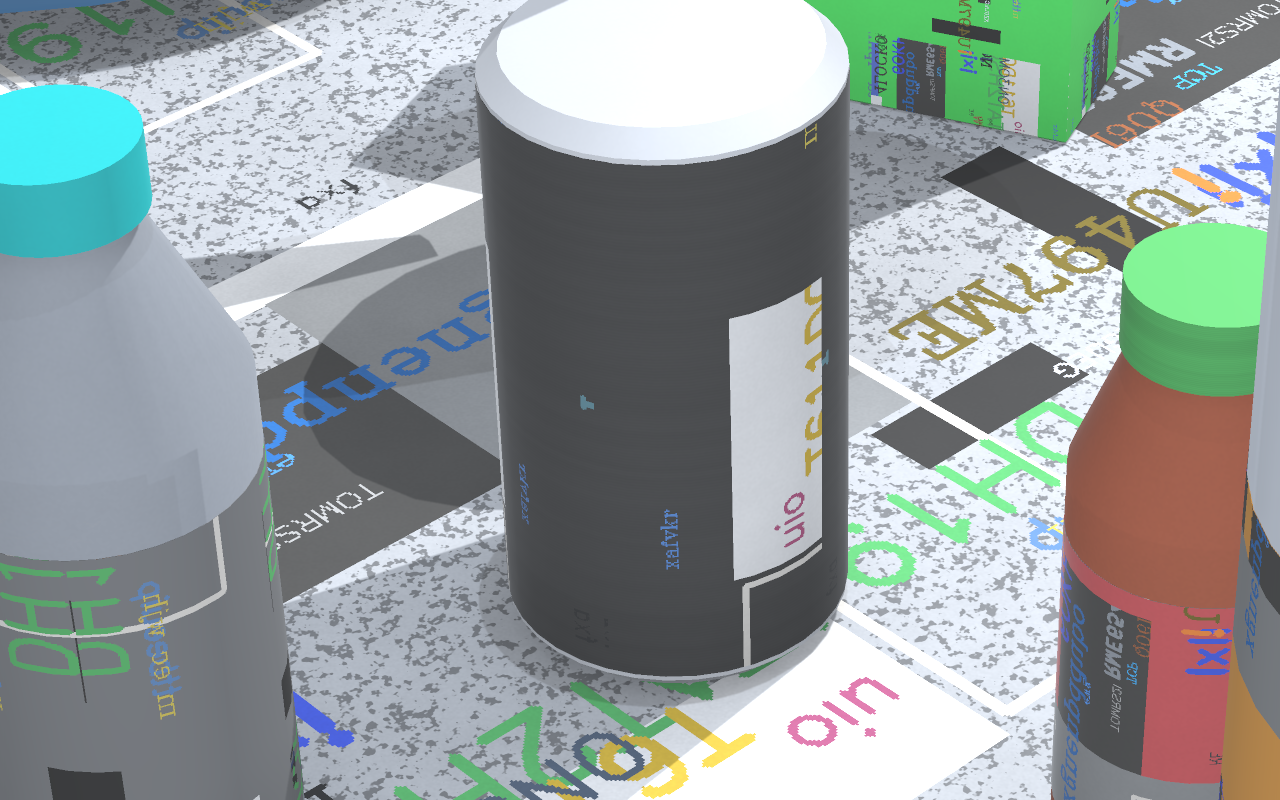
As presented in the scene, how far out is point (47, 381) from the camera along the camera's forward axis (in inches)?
21.66

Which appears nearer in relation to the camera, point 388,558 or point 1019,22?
point 388,558

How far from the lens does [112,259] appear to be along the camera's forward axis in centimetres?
55.1

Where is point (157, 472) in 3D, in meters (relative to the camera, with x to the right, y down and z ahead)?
(-0.075, 0.011, 0.557)

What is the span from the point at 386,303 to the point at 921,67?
14.3 centimetres

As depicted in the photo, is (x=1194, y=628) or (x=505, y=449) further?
(x=505, y=449)

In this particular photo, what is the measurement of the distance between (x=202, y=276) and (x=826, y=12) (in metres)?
0.160

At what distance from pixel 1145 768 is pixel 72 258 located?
19.6 centimetres

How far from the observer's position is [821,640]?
683mm

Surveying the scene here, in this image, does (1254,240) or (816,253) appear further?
(816,253)

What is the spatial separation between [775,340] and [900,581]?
85mm

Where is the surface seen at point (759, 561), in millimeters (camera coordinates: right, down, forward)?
(22, 30, 656)

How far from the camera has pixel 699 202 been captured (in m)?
0.607

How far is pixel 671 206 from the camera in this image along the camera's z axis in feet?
1.992

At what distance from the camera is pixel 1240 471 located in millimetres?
562

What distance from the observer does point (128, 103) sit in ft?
1.822

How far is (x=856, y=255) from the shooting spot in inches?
31.18
